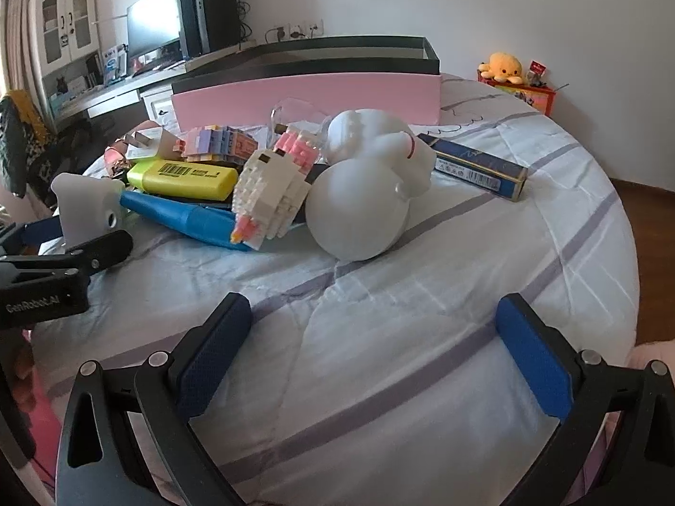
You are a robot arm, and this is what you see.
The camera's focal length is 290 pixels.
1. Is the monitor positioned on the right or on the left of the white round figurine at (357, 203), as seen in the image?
left
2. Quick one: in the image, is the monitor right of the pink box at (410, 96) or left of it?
left
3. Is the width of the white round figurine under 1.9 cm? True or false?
false
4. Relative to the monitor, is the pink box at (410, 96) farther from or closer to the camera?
closer
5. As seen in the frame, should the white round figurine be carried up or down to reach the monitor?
up
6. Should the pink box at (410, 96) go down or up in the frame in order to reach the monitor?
up
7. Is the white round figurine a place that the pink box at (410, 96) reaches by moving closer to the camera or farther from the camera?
closer
